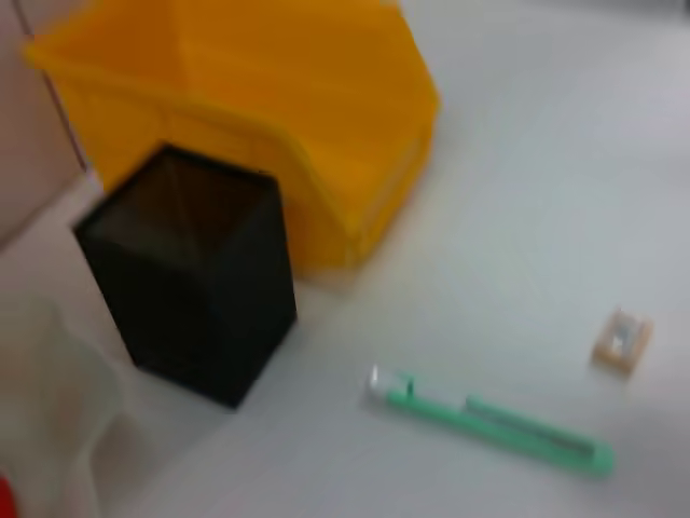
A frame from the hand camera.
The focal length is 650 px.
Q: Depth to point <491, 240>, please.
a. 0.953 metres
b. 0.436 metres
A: b
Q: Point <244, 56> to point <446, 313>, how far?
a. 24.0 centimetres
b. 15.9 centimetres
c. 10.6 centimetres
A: a
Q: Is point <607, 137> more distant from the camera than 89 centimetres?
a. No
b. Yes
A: a
